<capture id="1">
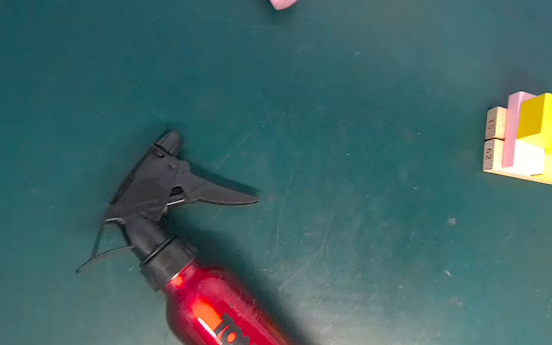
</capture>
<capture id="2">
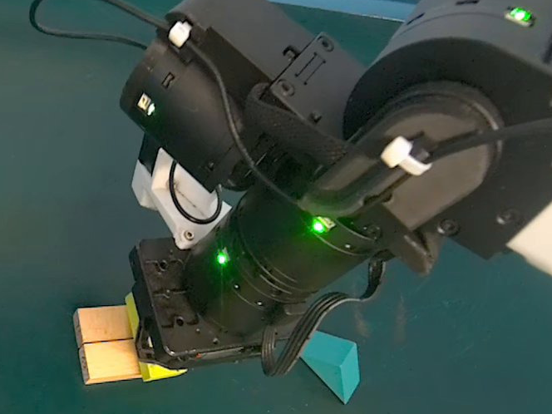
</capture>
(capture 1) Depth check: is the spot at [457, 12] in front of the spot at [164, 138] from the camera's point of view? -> nope
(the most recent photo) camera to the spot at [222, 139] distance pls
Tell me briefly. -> 22.8 cm, roughly.
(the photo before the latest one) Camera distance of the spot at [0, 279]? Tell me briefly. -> 27.2 cm, roughly.
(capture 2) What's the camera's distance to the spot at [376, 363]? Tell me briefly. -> 54.0 cm from the camera.
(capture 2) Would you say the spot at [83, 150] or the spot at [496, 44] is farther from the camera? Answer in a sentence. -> The spot at [83, 150] is the farther one.
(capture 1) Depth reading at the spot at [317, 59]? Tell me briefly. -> Roughly 30.0 cm.
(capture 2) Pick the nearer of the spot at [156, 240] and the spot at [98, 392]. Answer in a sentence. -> It's the spot at [156, 240].
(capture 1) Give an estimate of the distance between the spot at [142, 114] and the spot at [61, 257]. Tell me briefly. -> 9.4 cm or so.
